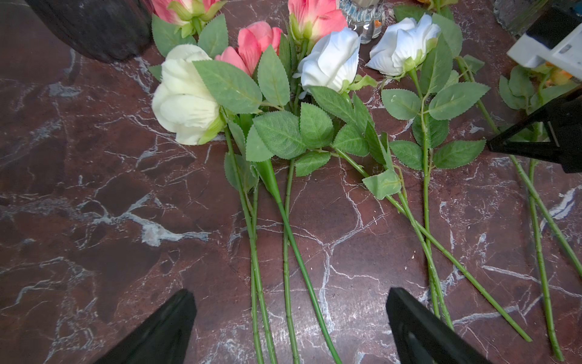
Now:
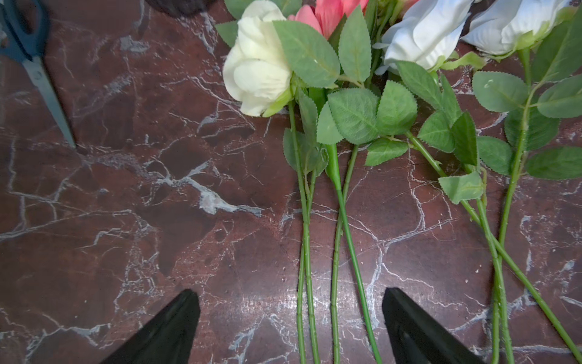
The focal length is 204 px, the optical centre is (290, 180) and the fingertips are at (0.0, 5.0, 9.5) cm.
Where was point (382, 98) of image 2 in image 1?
[301, 117]
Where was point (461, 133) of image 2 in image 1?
[371, 139]
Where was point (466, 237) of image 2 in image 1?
[399, 228]
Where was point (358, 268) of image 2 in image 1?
[307, 274]
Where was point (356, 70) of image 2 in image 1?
[276, 96]
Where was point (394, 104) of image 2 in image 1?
[313, 121]
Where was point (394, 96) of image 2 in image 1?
[310, 115]
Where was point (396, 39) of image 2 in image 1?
[305, 69]
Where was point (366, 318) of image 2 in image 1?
[321, 323]
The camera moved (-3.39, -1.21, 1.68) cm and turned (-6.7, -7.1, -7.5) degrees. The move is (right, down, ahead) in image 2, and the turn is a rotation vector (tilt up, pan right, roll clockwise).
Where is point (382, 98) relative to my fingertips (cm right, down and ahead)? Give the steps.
Same point in image 1: (301, 117)
Lens distortion: small
Without the rotation = (301, 117) rotated by (6.7, 7.1, 7.5) degrees = (338, 92)
Disparity in x = 338 - 382 = -44 px
Pixels from centre = 338 - 290 = 48 px
Depth = (focal length · move right - pixels from centre · move ahead) / disparity = (204 · (-3.39) - 48 · 1.68) / (-44) = (-691.56 - 80.64) / (-44) = -772.2 / (-44) = 17.6 cm
Right of the camera ≈ 7.9 cm
Down from the camera ≈ -6.7 cm
From the fingertips = (right, down, depth) - fingertips = (7.9, -6.7, 17.6) - (0.0, 5.0, 9.5) = (7.9, -11.7, 8.1) cm
If I closed now, would that point be between the fingertips? no
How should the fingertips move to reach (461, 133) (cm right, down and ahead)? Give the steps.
Same point in image 1: (371, 139)
Lens distortion: small
Without the rotation = (371, 139) rotated by (6.7, 7.1, 7.5) degrees = (412, 124)
Disparity in x = 412 - 461 = -49 px
Pixels from centre = 412 - 290 = 122 px
Depth = (focal length · move right - pixels from centre · move ahead) / disparity = (204 · (-3.39) - 122 · 1.68) / (-49) = (-691.56 - 204.96) / (-49) = -896.52 / (-49) = 18.3 cm
Right of the camera ≈ 15.3 cm
Down from the camera ≈ -4.0 cm
From the fingertips = (right, down, depth) - fingertips = (15.3, -4.0, 18.3) - (0.0, 5.0, 9.5) = (15.3, -9.0, 8.8) cm
If I closed now, would that point be between the fingertips? no
